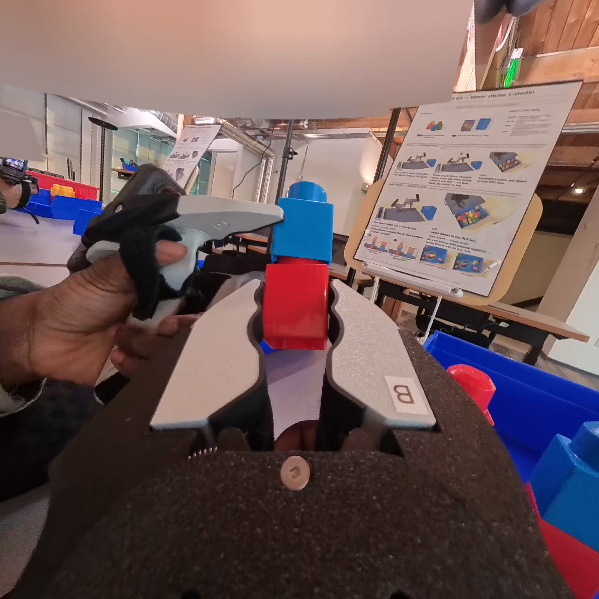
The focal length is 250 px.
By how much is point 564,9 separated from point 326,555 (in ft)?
14.491

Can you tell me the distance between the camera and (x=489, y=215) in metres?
0.487

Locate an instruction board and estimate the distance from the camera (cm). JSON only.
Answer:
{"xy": [454, 194], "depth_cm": 52.7}

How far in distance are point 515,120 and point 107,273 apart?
29.09 inches

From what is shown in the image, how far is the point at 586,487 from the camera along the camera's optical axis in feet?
0.414

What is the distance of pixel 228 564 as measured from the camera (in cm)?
3.9

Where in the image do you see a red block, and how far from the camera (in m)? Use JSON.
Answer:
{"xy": [473, 385], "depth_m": 0.153}

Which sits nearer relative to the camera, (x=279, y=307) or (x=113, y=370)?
(x=279, y=307)

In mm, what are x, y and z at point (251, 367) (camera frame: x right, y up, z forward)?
(-15, -21, 77)

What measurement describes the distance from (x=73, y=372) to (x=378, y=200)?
0.635 metres

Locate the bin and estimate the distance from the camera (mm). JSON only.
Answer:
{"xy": [534, 389], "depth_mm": 325}

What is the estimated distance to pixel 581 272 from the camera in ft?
11.565

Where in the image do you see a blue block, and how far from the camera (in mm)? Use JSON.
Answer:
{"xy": [303, 226], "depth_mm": 135}

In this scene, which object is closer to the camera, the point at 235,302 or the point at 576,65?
the point at 235,302

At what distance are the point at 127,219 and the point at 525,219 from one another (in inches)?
24.07

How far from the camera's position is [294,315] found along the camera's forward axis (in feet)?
0.390

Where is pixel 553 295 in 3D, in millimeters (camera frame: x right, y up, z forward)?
(4153, 59, 4108)

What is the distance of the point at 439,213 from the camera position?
0.535 metres

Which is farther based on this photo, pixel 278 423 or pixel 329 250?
pixel 278 423

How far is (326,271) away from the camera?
123 mm

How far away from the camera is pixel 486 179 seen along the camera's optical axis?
1.652 feet
